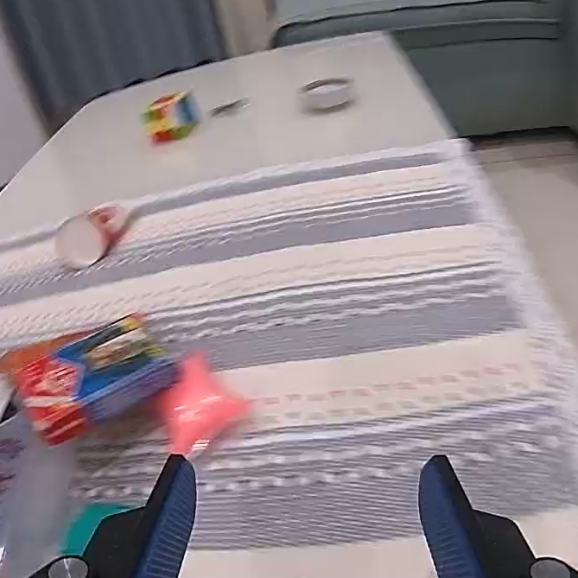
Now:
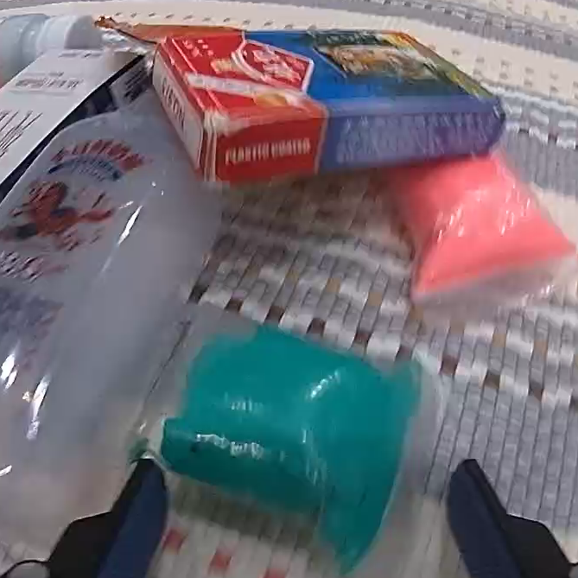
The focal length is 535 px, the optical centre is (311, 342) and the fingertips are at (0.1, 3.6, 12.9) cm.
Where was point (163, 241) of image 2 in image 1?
[48, 474]
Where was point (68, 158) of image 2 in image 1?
[2, 450]
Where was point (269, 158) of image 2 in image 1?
[68, 430]
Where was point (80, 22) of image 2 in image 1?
out of view
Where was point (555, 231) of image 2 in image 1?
[235, 400]
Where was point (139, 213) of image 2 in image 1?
[34, 468]
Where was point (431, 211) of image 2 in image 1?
[171, 415]
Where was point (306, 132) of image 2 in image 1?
[82, 415]
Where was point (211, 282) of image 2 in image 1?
[84, 484]
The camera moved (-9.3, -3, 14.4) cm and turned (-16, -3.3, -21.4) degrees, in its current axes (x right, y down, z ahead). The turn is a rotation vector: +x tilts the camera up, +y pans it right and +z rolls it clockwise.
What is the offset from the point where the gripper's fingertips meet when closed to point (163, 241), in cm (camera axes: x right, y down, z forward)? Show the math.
In image 1: (48, 474)
Lens distortion: too large to triangulate
Depth ≈ 12.1 cm
Right of the camera ≈ -3.5 cm
Down from the camera ≈ -2.4 cm
Offset = (right, down, depth) − fingertips = (-3.5, -2.4, 12.1) − (0.1, 3.6, 12.9) = (-3.6, -6.0, -0.8) cm
Between the fingers? no
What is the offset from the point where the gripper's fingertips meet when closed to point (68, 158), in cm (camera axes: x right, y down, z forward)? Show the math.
In image 1: (2, 450)
Lens distortion: too large to triangulate
Depth ≈ 12.1 cm
Right of the camera ≈ -6.2 cm
Down from the camera ≈ -4.7 cm
Offset = (right, down, depth) − fingertips = (-6.2, -4.7, 12.1) − (0.1, 3.6, 12.9) = (-6.3, -8.3, -0.8) cm
Between the fingers? no
